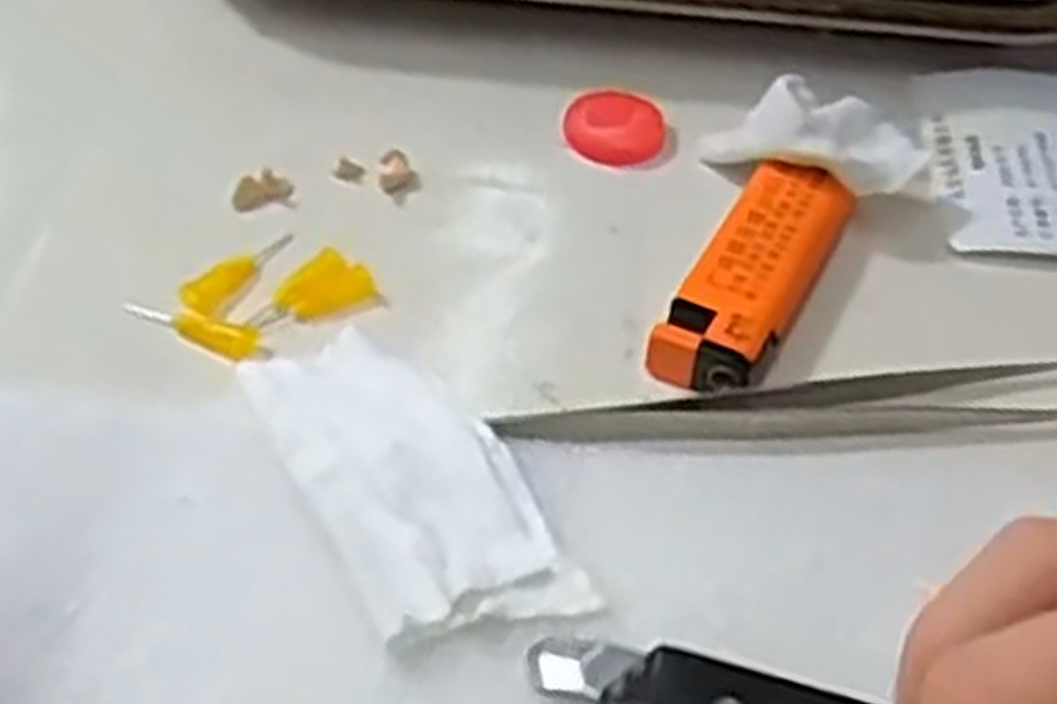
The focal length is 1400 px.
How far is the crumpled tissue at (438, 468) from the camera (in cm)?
26.0
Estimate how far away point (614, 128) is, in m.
0.349
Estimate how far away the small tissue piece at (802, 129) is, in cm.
33.9
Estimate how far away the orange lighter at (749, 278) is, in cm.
31.1
